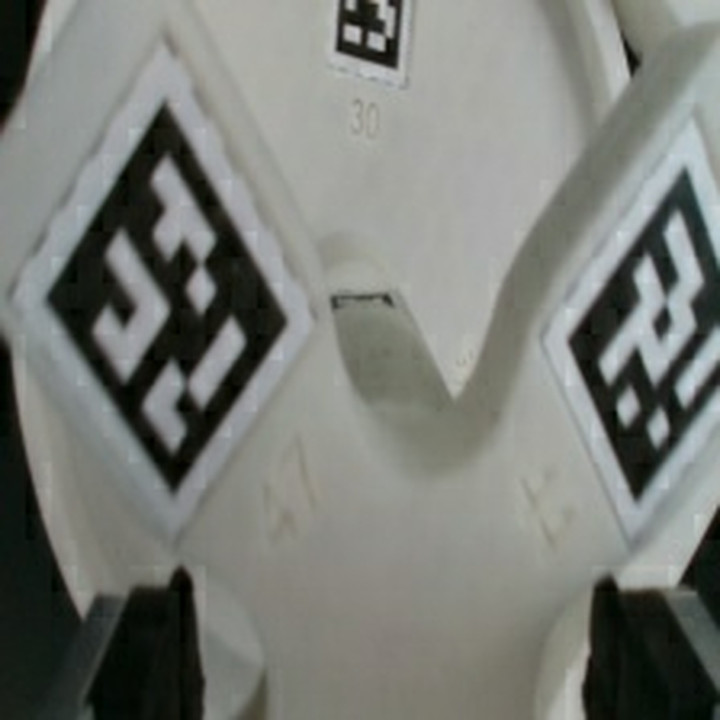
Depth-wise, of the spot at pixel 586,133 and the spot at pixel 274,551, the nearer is the spot at pixel 274,551.
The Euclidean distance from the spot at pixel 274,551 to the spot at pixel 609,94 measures 14.6 centimeters.
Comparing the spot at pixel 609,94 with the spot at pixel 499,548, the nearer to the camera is the spot at pixel 499,548.
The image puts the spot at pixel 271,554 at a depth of 6.1 centimeters.
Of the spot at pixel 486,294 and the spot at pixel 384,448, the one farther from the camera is the spot at pixel 486,294.
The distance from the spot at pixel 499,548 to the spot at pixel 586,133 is 13.5 centimeters.
